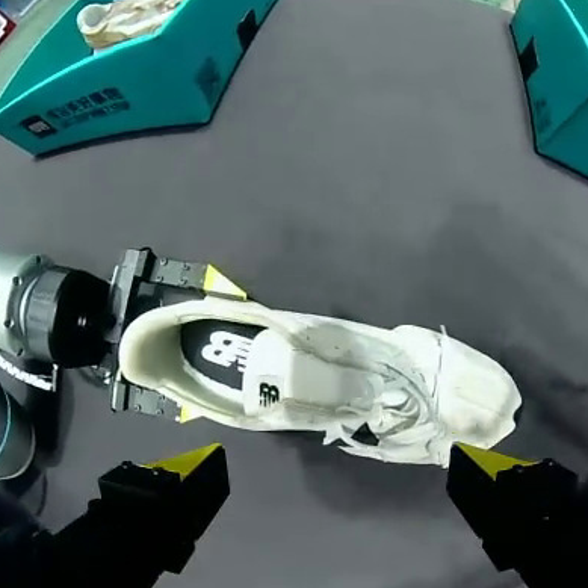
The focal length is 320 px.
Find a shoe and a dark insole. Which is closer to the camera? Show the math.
Shoe: at (331, 378), depth ≈ 18.3 cm
Dark insole: at (222, 346), depth ≈ 23.1 cm
Compare the depths: 18.3 < 23.1
Closer: shoe
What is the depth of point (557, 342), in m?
0.265
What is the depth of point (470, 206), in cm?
26.9
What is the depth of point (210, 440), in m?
0.271
